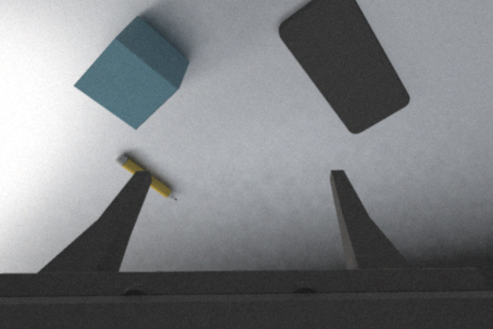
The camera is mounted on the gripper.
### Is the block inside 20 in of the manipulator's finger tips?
yes

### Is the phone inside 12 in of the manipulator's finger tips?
yes

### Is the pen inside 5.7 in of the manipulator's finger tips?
no

